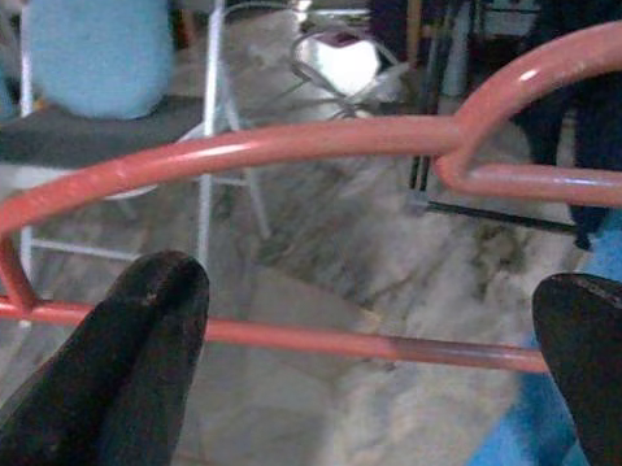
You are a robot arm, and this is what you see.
[INFO] the point at [382, 373] camera range (metres): 0.964
[INFO] depth to the point at [390, 284] (metres): 1.166
[INFO] direct distance the point at [140, 39]–the point at [390, 284] (metres): 0.691
[INFO] the point at [166, 7] depth estimate (metres): 0.953
[INFO] camera proximity the point at [621, 299] vs the point at [96, 130]: point at [621, 299]
[INFO] the point at [140, 39] range from camera (metres): 0.952
[INFO] the point at [357, 426] camera distance (metres): 0.883
